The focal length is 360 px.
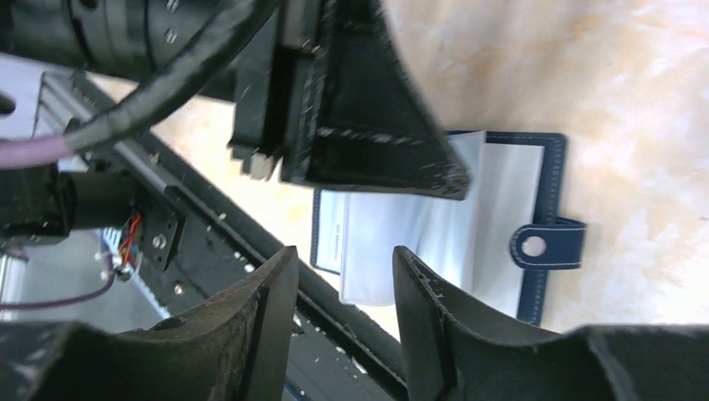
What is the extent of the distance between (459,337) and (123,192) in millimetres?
417

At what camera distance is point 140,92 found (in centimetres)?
8.0

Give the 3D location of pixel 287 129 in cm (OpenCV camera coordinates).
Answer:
(-2.4, -2.6, 13.0)

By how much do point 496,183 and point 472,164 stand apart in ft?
0.079

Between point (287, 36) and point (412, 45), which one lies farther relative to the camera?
point (412, 45)

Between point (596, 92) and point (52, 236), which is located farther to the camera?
point (52, 236)

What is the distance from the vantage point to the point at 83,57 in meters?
0.126

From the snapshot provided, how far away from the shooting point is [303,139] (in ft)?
0.426

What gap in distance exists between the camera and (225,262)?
33.1 centimetres

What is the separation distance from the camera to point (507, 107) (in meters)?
0.198

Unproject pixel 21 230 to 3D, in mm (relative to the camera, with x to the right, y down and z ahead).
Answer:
(-282, 24, 302)

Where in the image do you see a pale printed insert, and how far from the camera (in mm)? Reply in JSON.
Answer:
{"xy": [330, 234], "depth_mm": 264}

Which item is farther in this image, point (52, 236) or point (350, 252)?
point (52, 236)

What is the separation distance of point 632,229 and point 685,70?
0.074m

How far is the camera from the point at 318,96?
0.408 ft

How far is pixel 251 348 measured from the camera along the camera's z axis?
75 millimetres

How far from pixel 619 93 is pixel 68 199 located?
0.436 m

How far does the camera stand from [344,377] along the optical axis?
0.867 feet
